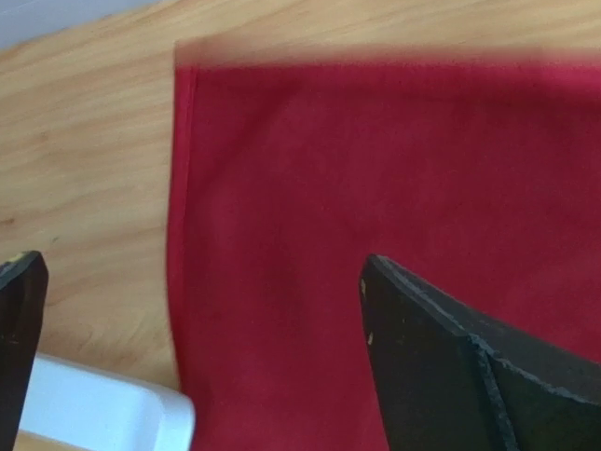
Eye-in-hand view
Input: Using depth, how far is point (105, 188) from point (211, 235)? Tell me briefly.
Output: Estimated: 5.5 cm.
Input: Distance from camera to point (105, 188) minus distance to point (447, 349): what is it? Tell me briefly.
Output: 16.7 cm behind.
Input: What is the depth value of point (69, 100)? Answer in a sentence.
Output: It's roughly 27.9 cm from the lens.
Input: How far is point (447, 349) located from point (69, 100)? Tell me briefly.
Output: Around 23.7 cm.
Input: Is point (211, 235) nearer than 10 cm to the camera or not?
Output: No
